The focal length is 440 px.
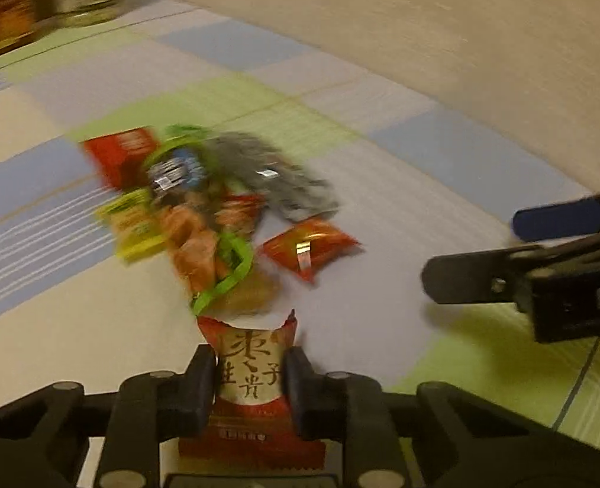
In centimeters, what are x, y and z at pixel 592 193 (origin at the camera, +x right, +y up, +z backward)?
(25.8, 4.4, -32.4)

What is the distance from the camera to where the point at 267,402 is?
0.130 m

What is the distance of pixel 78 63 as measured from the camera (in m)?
0.398

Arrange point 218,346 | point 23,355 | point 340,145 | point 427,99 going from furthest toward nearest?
point 427,99, point 340,145, point 23,355, point 218,346

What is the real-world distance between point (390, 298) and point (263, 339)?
0.302 feet

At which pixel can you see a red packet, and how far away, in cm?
(250, 377), 13.6 cm

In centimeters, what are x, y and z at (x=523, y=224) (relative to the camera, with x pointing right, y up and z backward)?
(13.3, 1.1, -23.8)

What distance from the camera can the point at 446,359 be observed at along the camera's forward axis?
0.645ft

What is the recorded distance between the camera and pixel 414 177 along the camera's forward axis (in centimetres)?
29.8

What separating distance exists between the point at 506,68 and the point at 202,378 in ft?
1.173

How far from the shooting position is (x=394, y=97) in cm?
38.8

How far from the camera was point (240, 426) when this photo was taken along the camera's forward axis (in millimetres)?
125

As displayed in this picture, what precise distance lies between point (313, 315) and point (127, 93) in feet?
0.880

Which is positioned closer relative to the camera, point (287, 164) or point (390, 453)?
point (390, 453)

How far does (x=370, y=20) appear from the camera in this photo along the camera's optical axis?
40.4cm

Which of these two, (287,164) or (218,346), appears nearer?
(218,346)

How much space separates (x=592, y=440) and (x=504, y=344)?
0.072m

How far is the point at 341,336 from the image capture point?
0.201 m
